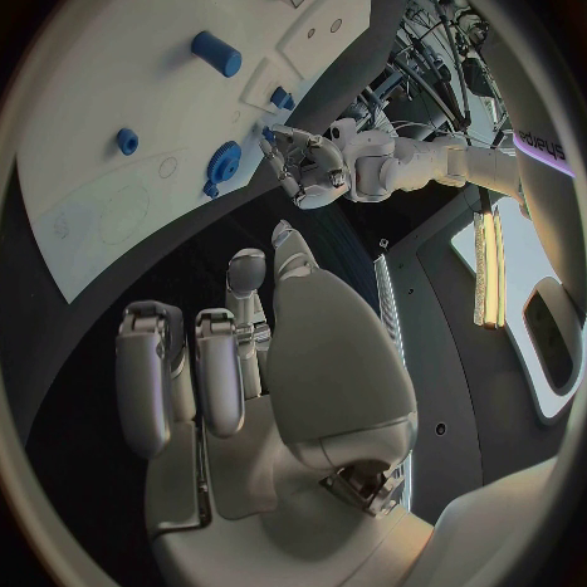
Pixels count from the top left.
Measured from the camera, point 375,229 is 265.5 centimetres away.
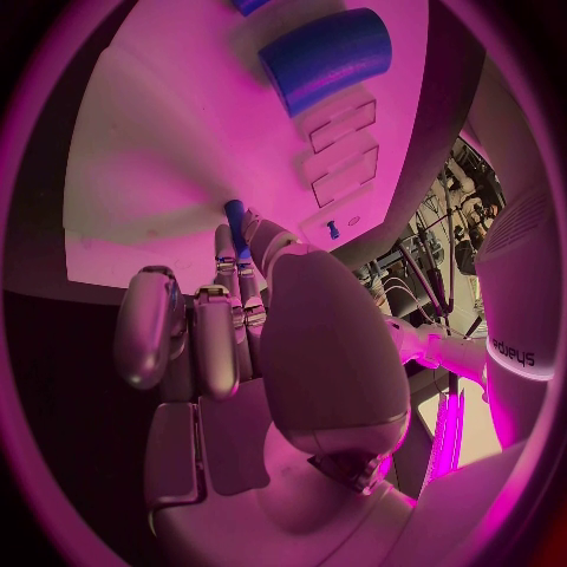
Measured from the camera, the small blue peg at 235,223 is 12.5 centimetres away.
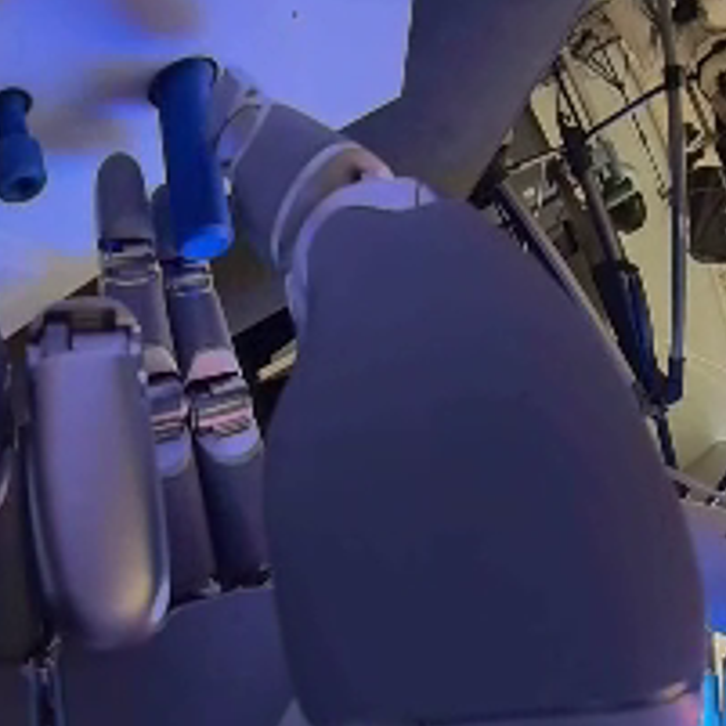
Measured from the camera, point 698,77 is 196.8 centimetres away.
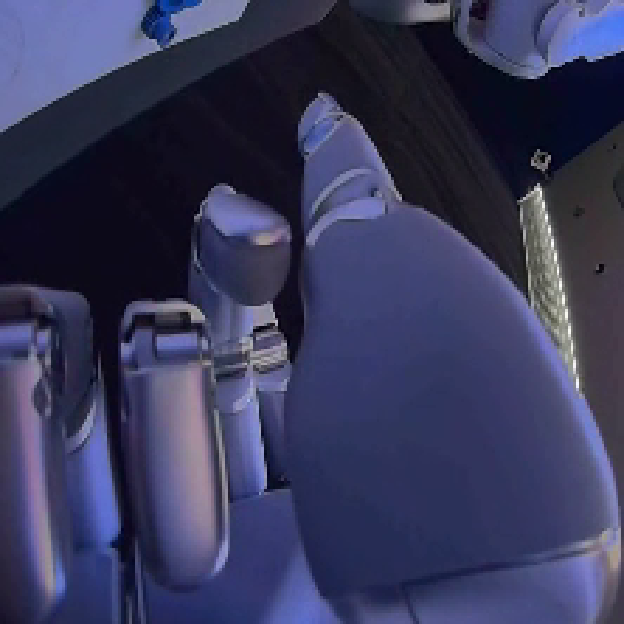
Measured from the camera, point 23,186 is 25.1 centimetres away.
